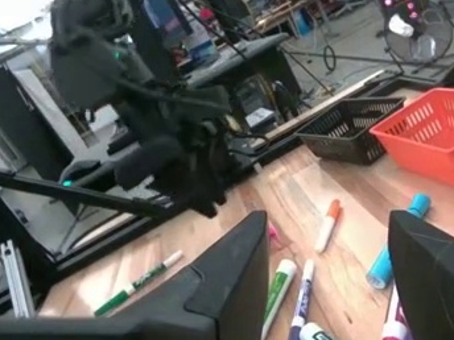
Query: Which way should a virtual pan shift the view, left or right, so that the orange-capped white marker at pixel [334, 208] drifts toward the centre?
Result: right
Query: One statement says the blue marker at pixel [379, 276] is right of the image centre; another says it is left. Which should be rejected, the second or the first?
Result: the second
